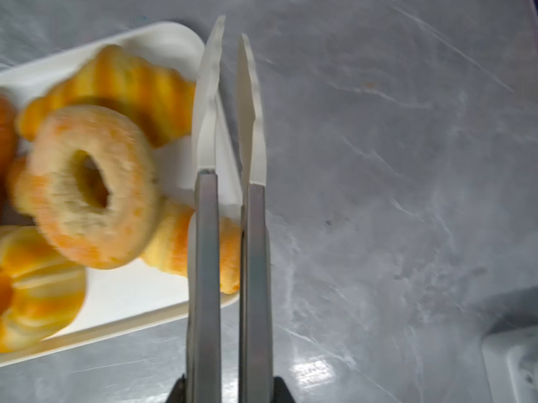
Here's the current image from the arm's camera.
the way the white tray near column 135, row 298 has to move sideways to be horizontally centred in the shot: right.
Sliding the sugared donut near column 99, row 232 over to the white tray near column 135, row 298 would move it in the image in this vertical direction: down.
With the camera unmoved, the horizontal direction the sugared donut must move in to be centred is right.
